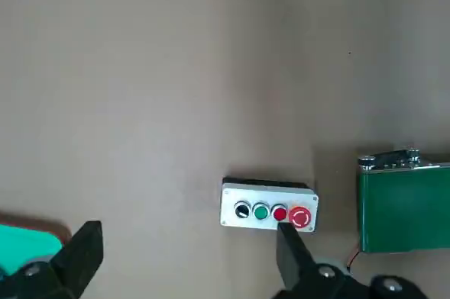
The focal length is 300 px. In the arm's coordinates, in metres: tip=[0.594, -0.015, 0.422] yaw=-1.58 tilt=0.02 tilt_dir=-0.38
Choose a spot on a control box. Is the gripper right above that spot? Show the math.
Control box: pixel (270, 208)
Spot straight below the gripper: (205, 133)
Error right in the image ≈ 0.114 m
Error up in the image ≈ -0.128 m
Image right, in the arm's axes = (cos(yaw), sin(yaw)) = (cos(-1.58), sin(-1.58)) = (-0.009, -1.000)
Image up, in the arm's axes = (-sin(yaw), cos(yaw)) = (1.000, -0.009)
Move = error right · image right + error up · image up = 0.114 · (-0.009, -1.000) + (-0.128) · (1.000, -0.009) = (-0.129, -0.113) m
Target = tip + move = (0.594, -0.015) + (-0.129, -0.113) = (0.465, -0.128) m
Distance to move = √((-0.129)² + (-0.113)²) = 0.171 m
Lined up (within 0.02 m)? 0.171 ≥ 0.02, so no
